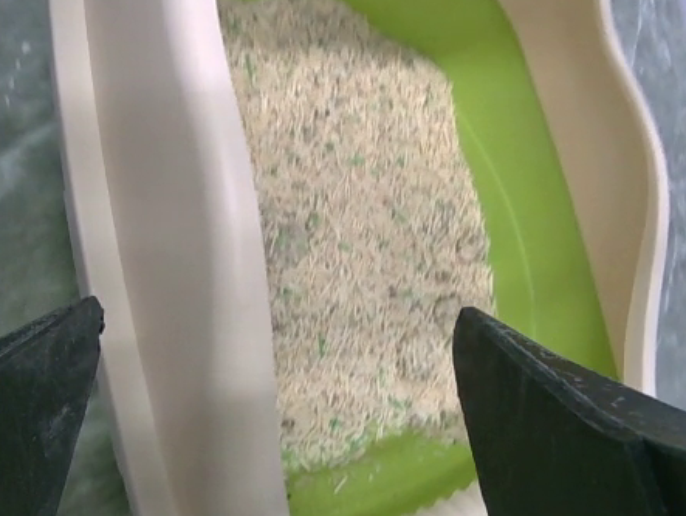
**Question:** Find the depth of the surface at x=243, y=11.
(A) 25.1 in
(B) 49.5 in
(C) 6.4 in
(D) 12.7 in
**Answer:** D

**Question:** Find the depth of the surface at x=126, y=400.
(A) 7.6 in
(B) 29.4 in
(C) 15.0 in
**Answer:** A

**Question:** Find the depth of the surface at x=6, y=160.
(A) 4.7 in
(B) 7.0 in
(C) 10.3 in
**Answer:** C

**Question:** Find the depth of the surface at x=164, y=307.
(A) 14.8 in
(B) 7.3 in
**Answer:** B

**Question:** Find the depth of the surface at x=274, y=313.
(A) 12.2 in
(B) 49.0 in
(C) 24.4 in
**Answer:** A

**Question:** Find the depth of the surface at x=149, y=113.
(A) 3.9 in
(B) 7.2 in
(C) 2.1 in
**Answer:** B

